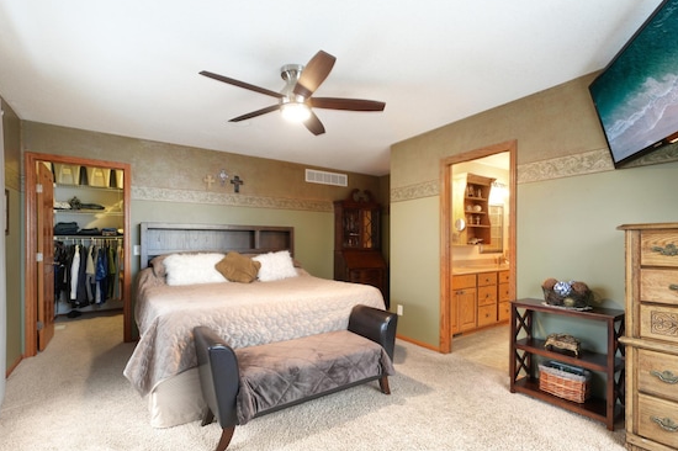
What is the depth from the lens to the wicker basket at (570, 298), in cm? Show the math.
Edges: (544, 297), (592, 299)
Actual size across the view: about 35.2 cm
Size in the image = sqrt((592 - 544)^2 + (299 - 297)^2) = 48 px
Focal length: about 340 px
Distance from the camera = focal length * actual size / size in the image = 340 * 35.2 / 48 = 249.3 cm
